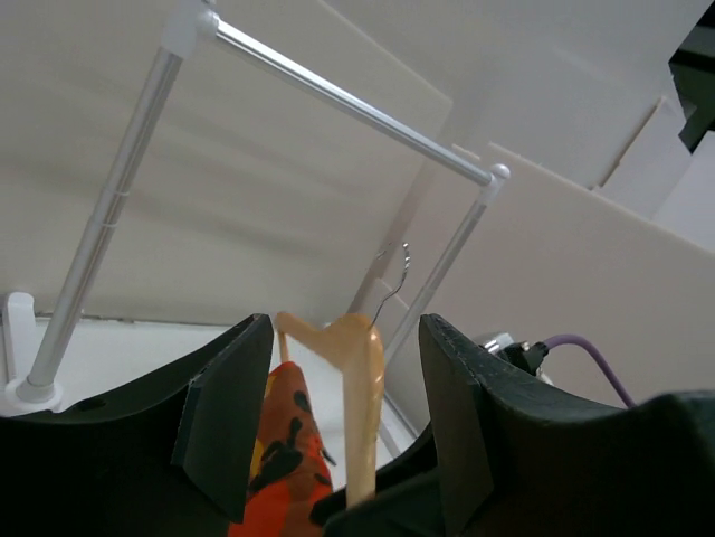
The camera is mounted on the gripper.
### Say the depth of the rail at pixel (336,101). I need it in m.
approx. 0.461 metres

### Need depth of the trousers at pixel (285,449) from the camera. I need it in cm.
approx. 35.3 centimetres

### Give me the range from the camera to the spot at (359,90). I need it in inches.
approx. 28.0 inches

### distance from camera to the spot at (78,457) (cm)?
approx. 5.0 centimetres

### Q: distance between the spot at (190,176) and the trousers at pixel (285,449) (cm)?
approx. 44.5 centimetres

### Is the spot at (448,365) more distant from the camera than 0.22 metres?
nope

